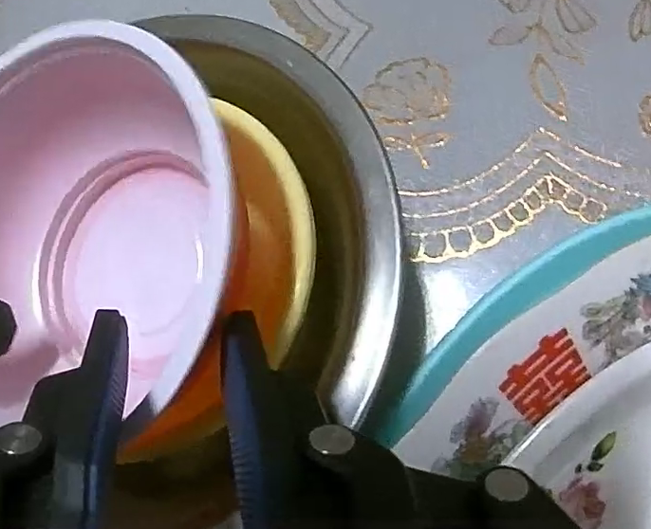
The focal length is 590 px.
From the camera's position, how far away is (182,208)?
168 mm

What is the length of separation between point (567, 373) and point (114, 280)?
0.133 metres

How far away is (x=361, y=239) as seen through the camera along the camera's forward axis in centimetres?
13.5

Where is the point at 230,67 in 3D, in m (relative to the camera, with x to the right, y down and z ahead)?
(-0.027, -0.059, 0.165)

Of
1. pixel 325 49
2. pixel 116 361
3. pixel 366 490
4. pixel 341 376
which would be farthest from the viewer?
pixel 325 49

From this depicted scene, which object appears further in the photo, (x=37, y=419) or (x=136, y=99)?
(x=136, y=99)

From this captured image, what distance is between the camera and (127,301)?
6.69 inches

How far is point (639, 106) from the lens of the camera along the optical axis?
17.9 centimetres

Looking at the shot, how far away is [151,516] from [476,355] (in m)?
0.086

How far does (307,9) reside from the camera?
0.230 m

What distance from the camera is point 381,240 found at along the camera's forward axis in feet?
0.438

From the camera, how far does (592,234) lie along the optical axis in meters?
0.158

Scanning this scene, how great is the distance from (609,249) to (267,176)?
103 millimetres

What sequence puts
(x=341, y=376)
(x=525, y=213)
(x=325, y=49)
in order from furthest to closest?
(x=325, y=49)
(x=525, y=213)
(x=341, y=376)

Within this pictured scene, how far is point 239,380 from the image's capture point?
0.334ft

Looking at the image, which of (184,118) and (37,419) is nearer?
(37,419)

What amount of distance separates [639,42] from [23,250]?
0.232m

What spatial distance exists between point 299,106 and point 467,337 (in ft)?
0.259

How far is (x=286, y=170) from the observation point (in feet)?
0.469

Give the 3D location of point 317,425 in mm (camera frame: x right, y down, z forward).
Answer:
(0, 26, 93)

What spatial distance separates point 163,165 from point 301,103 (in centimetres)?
4.9

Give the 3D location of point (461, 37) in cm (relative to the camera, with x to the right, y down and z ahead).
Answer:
(5.5, -8.2, 20.6)

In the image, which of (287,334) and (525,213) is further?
(525,213)
